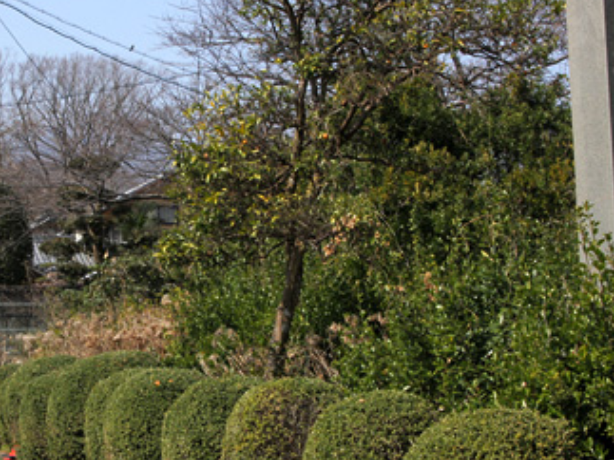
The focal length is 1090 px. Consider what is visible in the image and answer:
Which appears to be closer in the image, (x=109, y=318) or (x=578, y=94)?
(x=578, y=94)

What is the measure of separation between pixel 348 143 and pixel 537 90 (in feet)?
10.9

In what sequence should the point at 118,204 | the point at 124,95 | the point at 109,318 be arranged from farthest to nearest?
the point at 124,95 → the point at 118,204 → the point at 109,318

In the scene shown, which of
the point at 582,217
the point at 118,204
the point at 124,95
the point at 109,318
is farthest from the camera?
the point at 124,95

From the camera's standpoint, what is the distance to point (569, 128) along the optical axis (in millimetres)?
12590

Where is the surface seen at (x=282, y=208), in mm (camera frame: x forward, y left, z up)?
(8731, 202, 175)

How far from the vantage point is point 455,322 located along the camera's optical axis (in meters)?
6.71

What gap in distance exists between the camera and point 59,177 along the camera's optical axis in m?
28.5

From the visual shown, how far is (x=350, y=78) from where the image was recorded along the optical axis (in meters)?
9.08

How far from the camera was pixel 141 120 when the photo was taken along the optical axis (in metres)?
29.7

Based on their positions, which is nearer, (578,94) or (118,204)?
(578,94)

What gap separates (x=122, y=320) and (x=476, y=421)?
10.6 meters

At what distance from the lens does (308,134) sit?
30.8 feet

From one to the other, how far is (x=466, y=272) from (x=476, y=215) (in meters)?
2.71

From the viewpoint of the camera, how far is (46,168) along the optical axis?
101ft

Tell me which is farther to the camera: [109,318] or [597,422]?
[109,318]

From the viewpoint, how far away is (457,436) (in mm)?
5009

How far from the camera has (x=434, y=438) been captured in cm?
511

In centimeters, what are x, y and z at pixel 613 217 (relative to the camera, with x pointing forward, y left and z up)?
(626, -169, 7)

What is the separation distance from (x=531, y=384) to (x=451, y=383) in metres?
1.09

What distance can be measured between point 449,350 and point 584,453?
146cm

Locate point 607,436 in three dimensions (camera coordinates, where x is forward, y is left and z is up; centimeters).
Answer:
(531, -141, -97)

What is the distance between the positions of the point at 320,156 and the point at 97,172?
18988 mm
